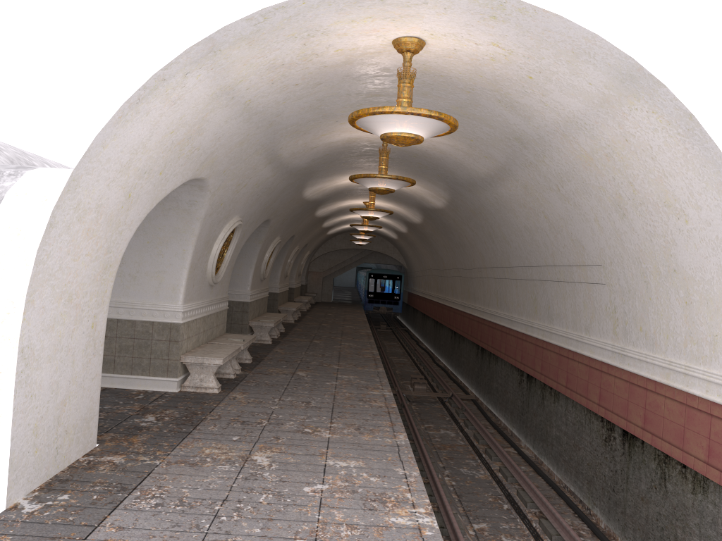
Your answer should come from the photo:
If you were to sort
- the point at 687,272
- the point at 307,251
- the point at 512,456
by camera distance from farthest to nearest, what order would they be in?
the point at 307,251 > the point at 512,456 > the point at 687,272

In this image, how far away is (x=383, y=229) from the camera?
28.3 meters

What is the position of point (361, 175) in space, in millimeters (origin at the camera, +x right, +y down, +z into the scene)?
(5, -1372, 8982)

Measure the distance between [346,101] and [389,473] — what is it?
4335 mm

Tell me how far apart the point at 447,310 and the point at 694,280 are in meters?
14.8

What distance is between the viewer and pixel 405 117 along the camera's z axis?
533 cm

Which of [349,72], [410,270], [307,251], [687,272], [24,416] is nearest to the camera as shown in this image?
[24,416]

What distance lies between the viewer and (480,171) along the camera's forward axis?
9.84m

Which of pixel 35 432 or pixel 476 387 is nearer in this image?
pixel 35 432

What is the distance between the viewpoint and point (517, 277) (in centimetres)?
1173

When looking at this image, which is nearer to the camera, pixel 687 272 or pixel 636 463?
pixel 687 272

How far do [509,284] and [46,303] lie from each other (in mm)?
9297

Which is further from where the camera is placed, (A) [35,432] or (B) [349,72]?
(B) [349,72]

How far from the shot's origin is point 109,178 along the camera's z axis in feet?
16.8

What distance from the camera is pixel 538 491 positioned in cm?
811

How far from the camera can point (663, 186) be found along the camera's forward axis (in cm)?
556

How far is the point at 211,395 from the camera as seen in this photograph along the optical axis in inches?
345

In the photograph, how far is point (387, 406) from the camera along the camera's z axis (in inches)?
348

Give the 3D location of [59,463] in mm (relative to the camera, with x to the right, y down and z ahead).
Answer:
(-2557, 1642, 5304)

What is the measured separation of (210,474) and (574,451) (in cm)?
555

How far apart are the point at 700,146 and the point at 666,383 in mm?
2576

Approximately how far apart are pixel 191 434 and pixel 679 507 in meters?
5.00

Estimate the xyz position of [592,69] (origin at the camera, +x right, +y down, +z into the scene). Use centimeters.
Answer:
(187, -162, 504)
